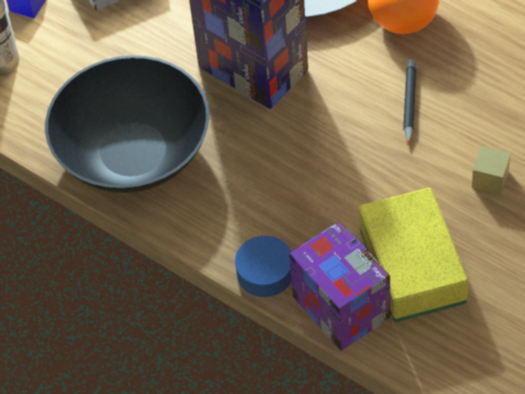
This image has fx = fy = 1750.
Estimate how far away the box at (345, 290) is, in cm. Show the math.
True span ≈ 10.6 cm
Edge pixels: (304, 244), (377, 326)
Span in pixels = √((377 − 304)² + (326 − 244)²) = 110 px
Depth = focal length × true span ÷ span in pixels = 1750 × 10.6 ÷ 110 = 168.6 cm
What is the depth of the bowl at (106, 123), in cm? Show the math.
True span ≈ 16.0 cm
Edge pixels: (45, 123), (207, 123)
Span in pixels = 207 − 45 = 162 px
Depth = focal length × true span ÷ span in pixels = 1750 × 16.0 ÷ 162 = 172.8 cm
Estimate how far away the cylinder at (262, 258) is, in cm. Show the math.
True span ≈ 5.9 cm
Edge pixels: (262, 235), (262, 296)
Span in pixels = 296 − 235 = 61 px
Depth = focal length × true span ÷ span in pixels = 1750 × 5.9 ÷ 61 = 169.3 cm
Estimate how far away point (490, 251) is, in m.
1.668
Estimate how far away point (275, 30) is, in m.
1.697
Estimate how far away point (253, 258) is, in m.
1.652
